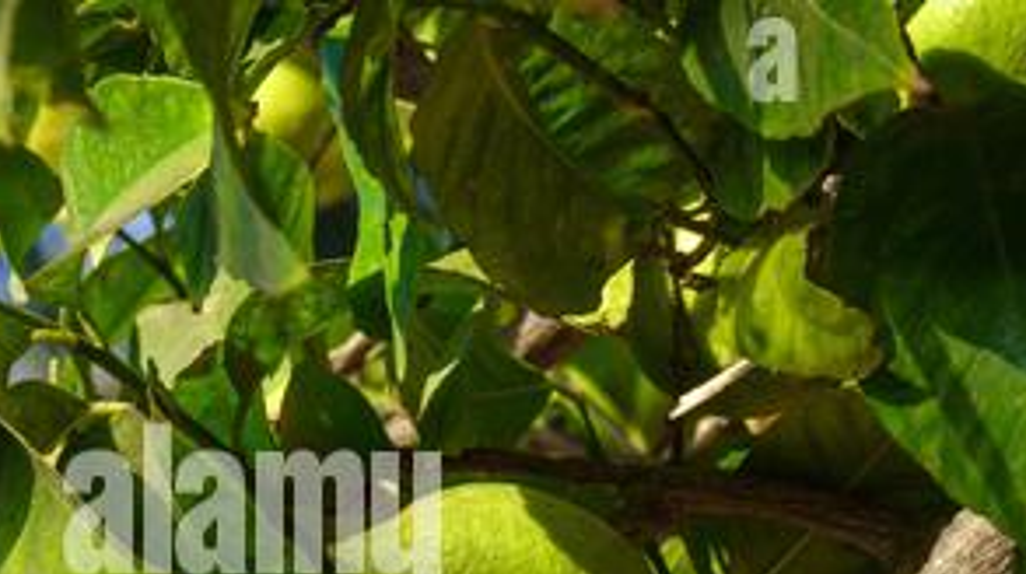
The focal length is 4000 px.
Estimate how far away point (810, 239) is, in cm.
82.3
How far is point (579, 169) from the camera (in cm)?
83.0
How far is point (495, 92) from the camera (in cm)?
82.0
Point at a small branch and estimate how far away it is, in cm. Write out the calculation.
Location: (709, 498)
Endpoints: (449, 460), (908, 530)
Apparent size = √((908 - 449)² + (530 - 460)²) = 464 px
Physical size ≈ 10.6 cm
Distance = focal length · physical size / apparent size = 4000 · 10.6 / 464 = 91.4 cm
